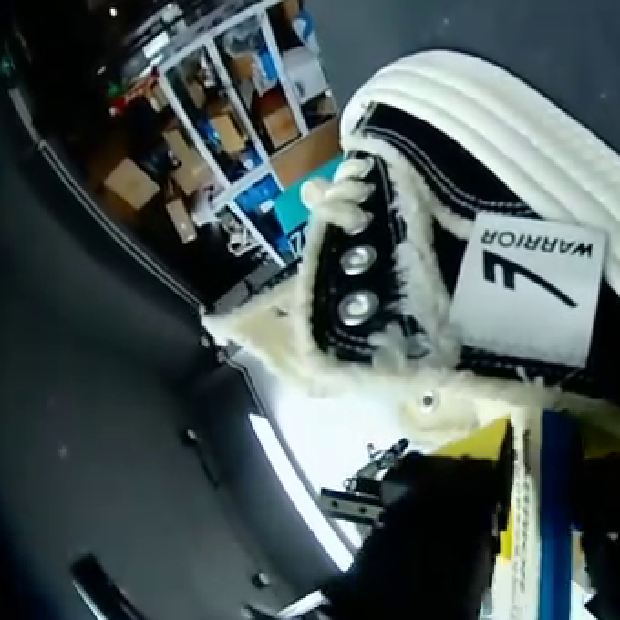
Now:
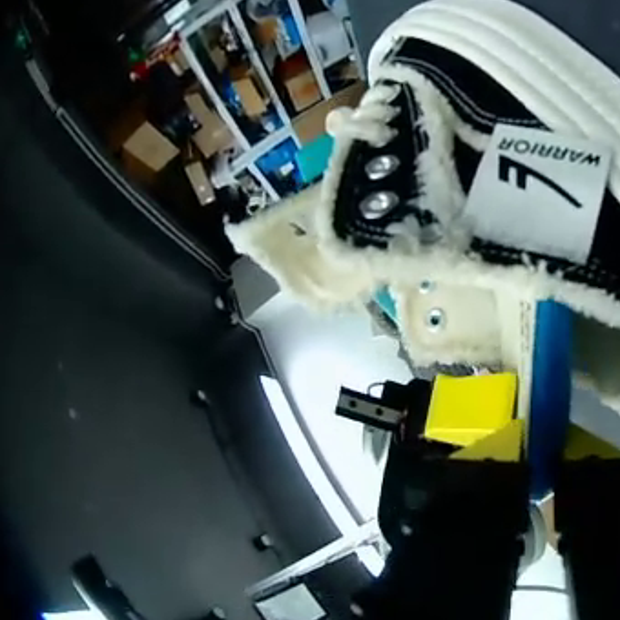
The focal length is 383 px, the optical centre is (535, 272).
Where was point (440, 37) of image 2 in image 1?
[413, 105]
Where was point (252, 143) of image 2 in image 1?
[232, 180]
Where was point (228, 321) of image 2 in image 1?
[215, 359]
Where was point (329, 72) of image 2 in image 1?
[306, 107]
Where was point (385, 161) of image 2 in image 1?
[362, 253]
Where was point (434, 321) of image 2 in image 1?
[427, 401]
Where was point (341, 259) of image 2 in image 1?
[325, 375]
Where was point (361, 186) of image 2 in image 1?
[338, 285]
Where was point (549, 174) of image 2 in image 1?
[539, 270]
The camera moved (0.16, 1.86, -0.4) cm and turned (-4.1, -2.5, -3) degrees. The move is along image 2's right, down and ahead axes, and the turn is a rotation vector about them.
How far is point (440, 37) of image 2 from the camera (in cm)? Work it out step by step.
In image 1: (413, 105)
Lens distortion: too large to triangulate
Depth by eye ≈ 13.1 cm
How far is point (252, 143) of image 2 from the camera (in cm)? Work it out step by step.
In image 1: (232, 180)
Lens distortion: too large to triangulate
Depth by eye ≈ 214.0 cm
